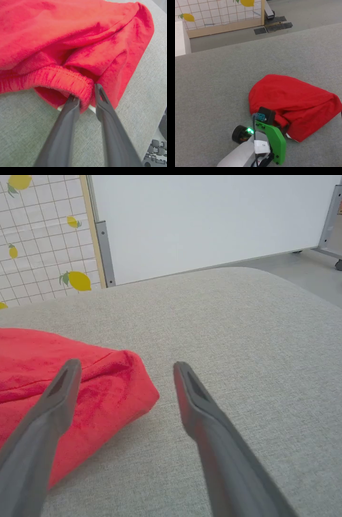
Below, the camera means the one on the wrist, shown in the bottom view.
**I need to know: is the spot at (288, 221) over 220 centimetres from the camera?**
nope

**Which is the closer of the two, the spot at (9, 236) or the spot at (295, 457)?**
spot at (295, 457)

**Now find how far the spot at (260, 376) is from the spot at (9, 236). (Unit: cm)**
88.0

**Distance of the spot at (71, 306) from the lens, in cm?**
37.0

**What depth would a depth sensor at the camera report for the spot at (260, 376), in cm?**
24.8

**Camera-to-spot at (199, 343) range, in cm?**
28.4

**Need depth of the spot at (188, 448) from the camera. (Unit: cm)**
18.6

